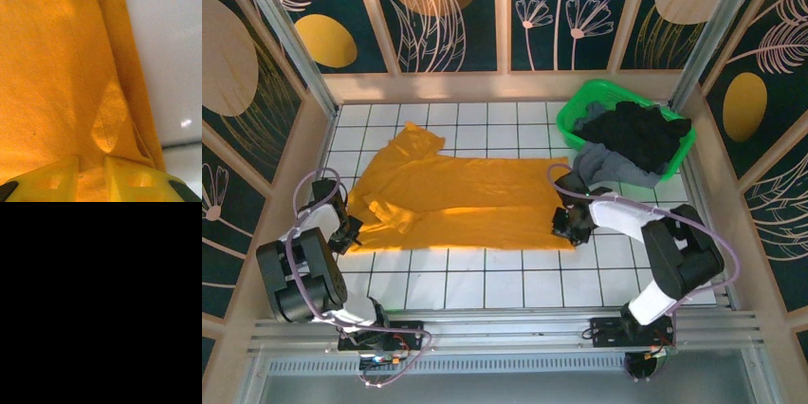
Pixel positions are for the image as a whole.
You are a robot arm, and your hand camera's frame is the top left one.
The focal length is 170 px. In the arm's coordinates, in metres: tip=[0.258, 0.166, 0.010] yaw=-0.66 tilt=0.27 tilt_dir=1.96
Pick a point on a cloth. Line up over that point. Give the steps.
Cloth: at (18, 84)
Spot straight below the gripper: (92, 164)
Offset right in the picture ≈ -0.038 m
Offset up in the picture ≈ 0.045 m
Picture right, in the arm's axes = (cos(yaw), sin(yaw)) = (cos(-0.66), sin(-0.66)) = (0.790, -0.613)
Picture up, in the arm's axes = (-sin(yaw), cos(yaw)) = (0.613, 0.790)
Move = offset right · picture right + offset up · picture up = -0.038 · (0.790, -0.613) + 0.045 · (0.613, 0.790) = (-0.002, 0.059) m
Target = tip + move = (0.258, 0.166) + (-0.002, 0.059) = (0.256, 0.225) m
Length of the move = √((-0.002)² + 0.059²) = 0.059 m
Lined up already (within 0.02 m)? 0.059 ≥ 0.02, so no
